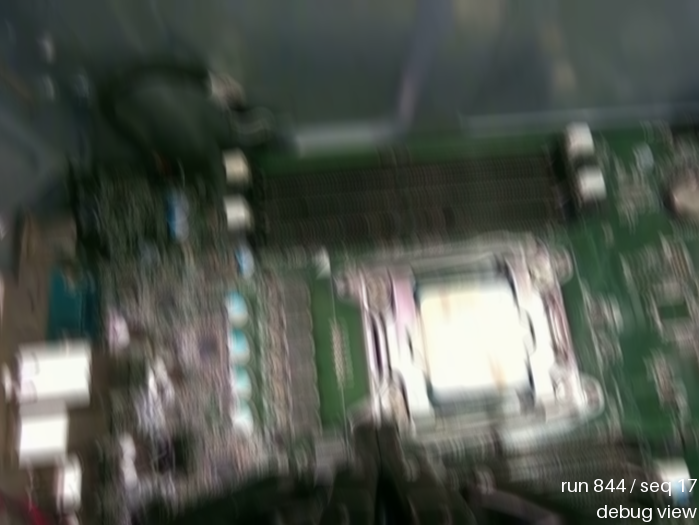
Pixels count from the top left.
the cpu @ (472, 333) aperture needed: 46 millimeters
